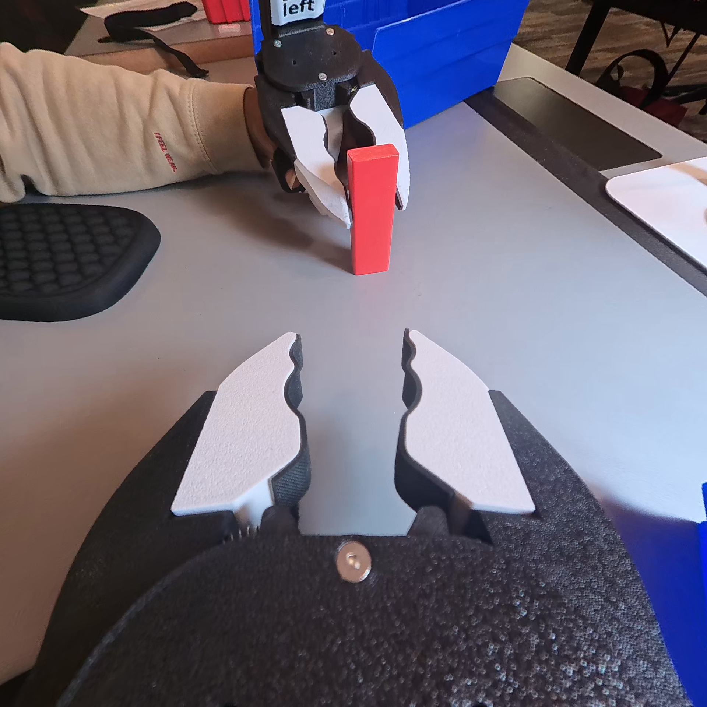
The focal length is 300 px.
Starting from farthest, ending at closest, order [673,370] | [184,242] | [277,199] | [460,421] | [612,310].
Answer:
[277,199] > [184,242] > [612,310] > [673,370] > [460,421]

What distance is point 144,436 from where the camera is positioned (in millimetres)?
184

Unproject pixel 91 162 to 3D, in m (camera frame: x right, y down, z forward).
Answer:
(-0.258, -0.187, 0.292)

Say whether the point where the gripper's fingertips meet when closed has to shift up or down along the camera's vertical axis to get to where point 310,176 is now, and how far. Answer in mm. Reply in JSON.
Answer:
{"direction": "up", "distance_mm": 110}

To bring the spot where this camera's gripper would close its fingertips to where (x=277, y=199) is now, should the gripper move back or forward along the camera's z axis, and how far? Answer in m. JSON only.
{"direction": "forward", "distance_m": 0.165}

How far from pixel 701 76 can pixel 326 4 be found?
11.456 feet

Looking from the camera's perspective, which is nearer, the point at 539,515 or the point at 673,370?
the point at 539,515

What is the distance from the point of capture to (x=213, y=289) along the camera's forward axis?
0.808 ft

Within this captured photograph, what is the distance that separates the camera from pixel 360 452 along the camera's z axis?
0.175 metres

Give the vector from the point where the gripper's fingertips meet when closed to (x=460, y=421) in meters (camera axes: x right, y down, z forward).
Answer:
(0.030, 0.027, -0.063)

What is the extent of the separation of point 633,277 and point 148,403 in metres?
0.377

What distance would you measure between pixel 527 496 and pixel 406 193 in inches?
7.94

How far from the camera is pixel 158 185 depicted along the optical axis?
0.320m

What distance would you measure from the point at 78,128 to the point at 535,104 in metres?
0.539

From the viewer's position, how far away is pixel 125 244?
251 millimetres

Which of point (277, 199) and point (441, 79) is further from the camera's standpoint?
point (441, 79)

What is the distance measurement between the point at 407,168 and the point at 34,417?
11.72 inches

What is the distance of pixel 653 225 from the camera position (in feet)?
0.873

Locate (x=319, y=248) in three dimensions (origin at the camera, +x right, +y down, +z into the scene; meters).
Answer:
(-0.030, -0.095, 0.269)

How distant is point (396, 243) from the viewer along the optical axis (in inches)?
10.63

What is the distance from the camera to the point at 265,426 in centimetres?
8.0

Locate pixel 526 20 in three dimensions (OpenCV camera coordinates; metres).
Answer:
(1.829, -3.523, 3.138)

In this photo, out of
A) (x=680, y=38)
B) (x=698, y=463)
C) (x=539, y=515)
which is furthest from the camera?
(x=680, y=38)

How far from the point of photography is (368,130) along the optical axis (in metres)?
0.208

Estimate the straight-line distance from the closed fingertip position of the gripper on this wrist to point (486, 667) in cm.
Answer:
11.8

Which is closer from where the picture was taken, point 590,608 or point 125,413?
point 590,608

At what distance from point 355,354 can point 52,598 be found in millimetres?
200
